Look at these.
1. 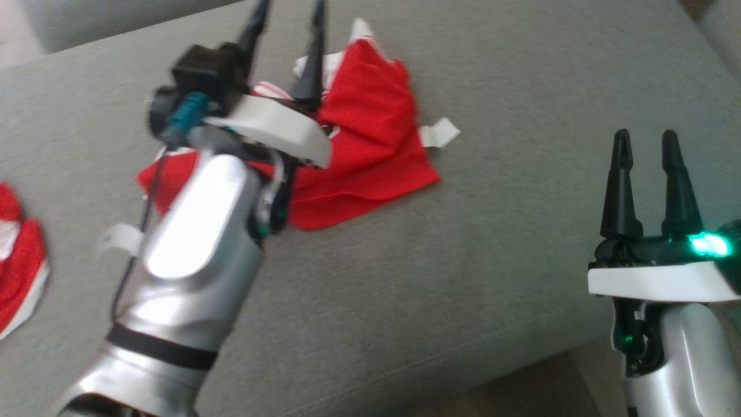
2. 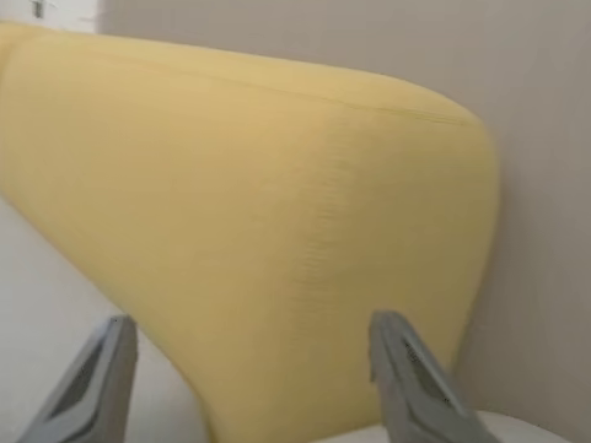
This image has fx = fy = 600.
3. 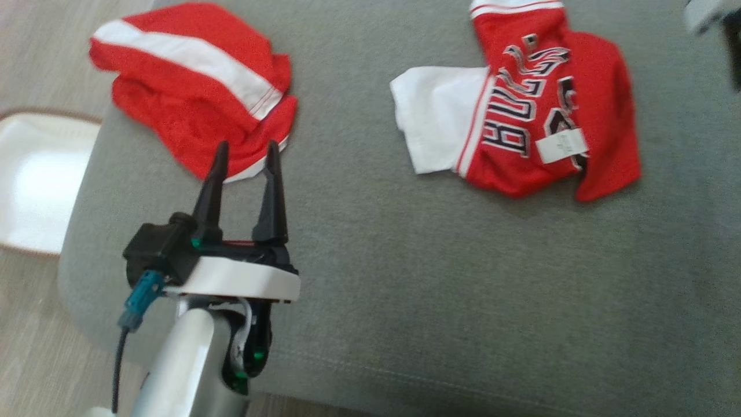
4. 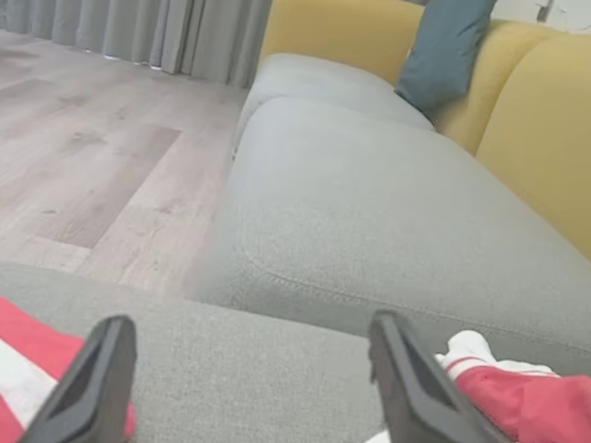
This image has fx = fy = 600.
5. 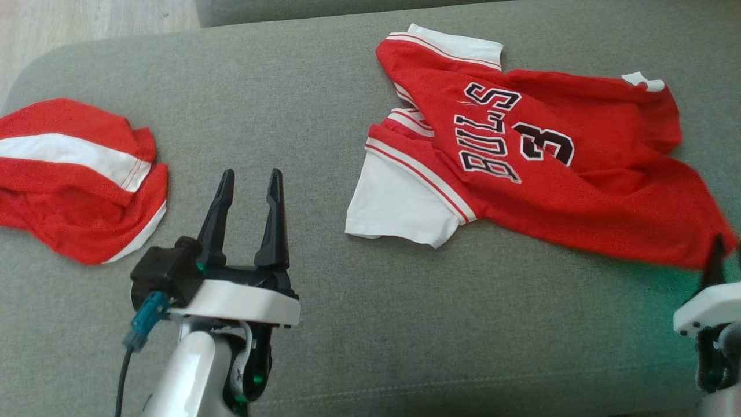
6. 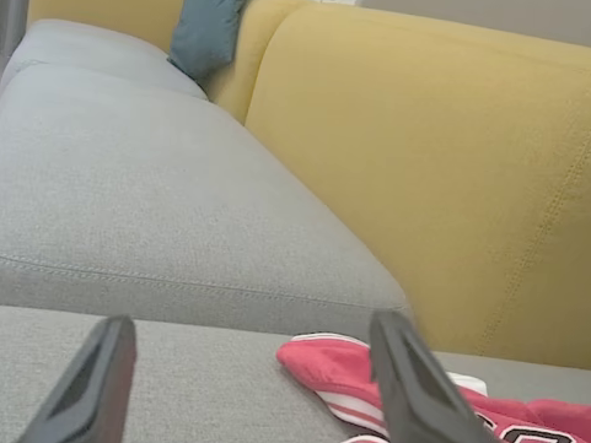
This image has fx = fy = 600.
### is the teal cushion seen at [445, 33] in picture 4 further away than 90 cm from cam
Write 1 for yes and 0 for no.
1

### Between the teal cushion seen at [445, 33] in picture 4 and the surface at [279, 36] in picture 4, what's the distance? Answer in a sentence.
I'd say 110.8 cm.

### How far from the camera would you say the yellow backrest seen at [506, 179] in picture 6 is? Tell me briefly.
Somewhere near 72.6 cm.

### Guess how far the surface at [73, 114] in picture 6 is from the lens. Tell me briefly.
99.2 cm.

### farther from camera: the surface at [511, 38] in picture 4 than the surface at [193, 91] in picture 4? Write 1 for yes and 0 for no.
0

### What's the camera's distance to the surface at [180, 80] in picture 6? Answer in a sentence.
It's roughly 180.9 cm from the lens.

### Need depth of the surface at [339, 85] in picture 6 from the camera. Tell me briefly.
Around 118.0 cm.

